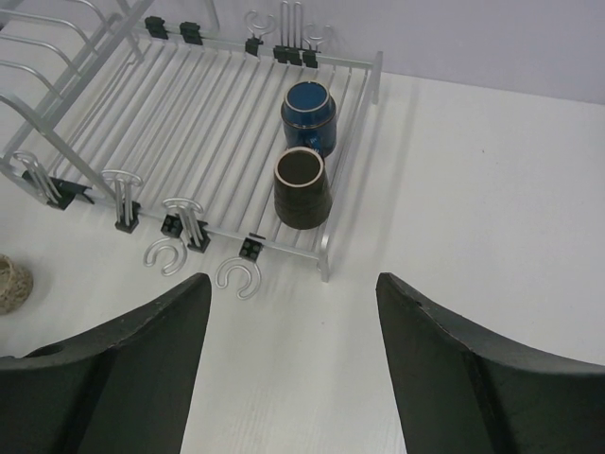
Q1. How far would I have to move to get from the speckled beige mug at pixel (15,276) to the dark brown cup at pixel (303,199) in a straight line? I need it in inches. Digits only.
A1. 14.5

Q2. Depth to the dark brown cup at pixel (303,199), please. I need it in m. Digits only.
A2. 0.381

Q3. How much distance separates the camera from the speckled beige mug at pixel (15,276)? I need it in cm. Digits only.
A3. 44.6

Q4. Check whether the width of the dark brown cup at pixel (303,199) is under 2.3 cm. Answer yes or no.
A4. No.

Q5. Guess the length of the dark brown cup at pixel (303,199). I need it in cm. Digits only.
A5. 9.4

